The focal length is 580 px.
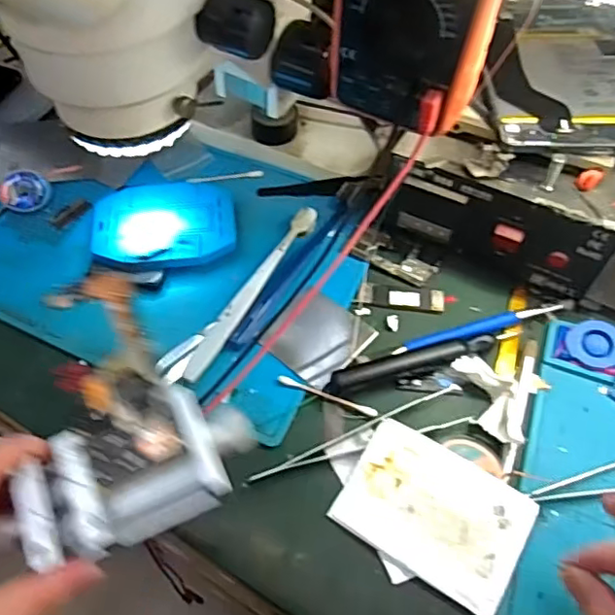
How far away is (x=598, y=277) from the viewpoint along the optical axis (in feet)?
1.444

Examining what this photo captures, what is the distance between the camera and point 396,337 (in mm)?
443

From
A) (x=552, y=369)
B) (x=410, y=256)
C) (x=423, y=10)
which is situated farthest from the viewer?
(x=410, y=256)

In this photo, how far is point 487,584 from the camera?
1.133ft

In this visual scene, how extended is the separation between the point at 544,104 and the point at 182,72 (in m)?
0.264

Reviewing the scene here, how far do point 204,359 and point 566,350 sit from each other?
0.258 m

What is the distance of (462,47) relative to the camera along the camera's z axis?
316 mm

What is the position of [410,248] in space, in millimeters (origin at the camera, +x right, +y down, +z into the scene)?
(82, -50, 490)

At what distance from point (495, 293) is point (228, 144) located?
278 mm

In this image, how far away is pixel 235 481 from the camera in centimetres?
37.0

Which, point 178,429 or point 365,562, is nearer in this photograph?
point 178,429

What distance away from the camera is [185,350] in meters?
0.418

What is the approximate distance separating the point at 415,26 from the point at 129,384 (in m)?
0.249

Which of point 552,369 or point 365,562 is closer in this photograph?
point 365,562

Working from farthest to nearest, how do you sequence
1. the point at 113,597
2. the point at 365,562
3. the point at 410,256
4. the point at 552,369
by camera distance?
the point at 113,597, the point at 410,256, the point at 552,369, the point at 365,562

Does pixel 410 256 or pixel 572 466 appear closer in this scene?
pixel 572 466

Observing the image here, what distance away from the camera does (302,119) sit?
0.560m

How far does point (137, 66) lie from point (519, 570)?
0.350m

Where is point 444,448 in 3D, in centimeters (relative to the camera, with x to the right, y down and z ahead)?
(8.4, 8.8, 38.0)

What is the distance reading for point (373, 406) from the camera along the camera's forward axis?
0.409 meters

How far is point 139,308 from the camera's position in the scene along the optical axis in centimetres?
43.8

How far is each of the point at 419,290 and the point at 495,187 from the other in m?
0.095

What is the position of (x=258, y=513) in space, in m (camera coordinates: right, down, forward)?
(-0.032, 0.128, 0.363)
